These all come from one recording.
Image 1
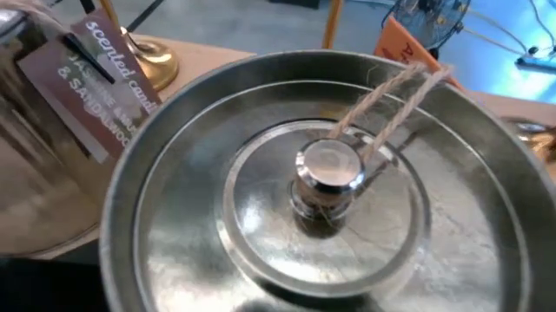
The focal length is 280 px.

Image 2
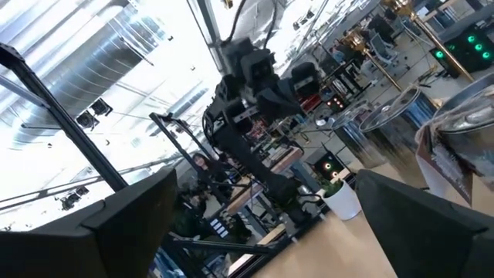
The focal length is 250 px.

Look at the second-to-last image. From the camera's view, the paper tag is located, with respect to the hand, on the left.
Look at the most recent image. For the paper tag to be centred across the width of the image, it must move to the left.
